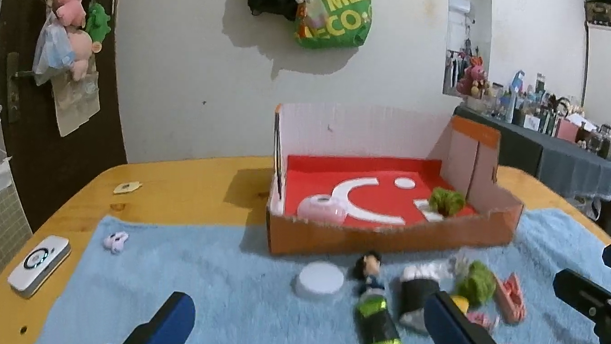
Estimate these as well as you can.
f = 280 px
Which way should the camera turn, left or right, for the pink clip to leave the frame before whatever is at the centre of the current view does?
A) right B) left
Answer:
B)
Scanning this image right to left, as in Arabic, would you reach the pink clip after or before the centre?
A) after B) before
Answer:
B)
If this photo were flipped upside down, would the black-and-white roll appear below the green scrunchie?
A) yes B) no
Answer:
B)
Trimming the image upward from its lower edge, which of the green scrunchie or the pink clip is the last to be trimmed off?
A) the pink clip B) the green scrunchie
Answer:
B)
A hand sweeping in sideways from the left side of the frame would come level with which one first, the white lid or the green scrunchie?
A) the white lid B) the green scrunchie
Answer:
A)
